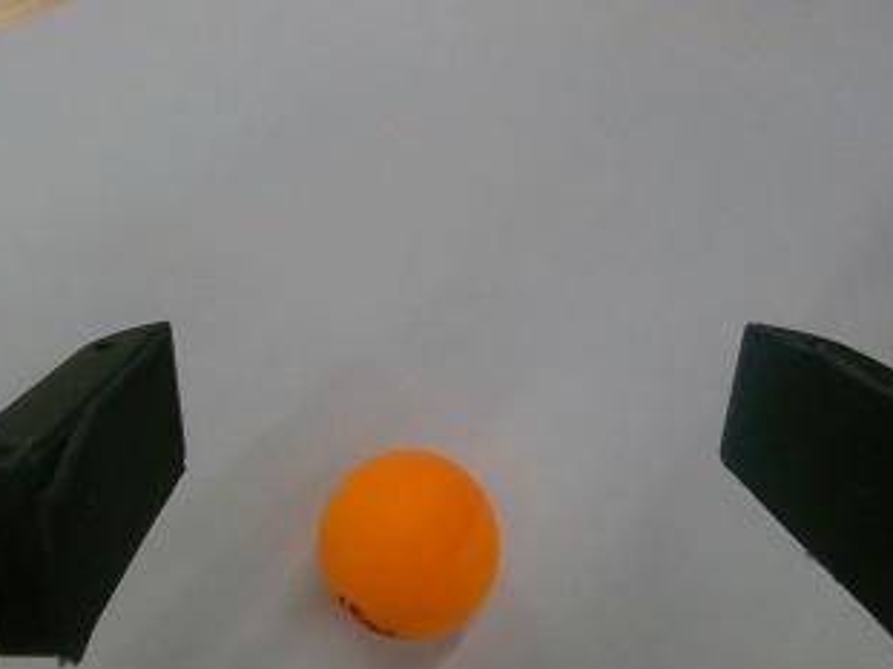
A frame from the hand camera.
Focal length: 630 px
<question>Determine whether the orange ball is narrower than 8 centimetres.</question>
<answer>yep</answer>
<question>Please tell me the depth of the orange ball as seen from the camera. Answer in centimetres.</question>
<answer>~12.6 centimetres</answer>
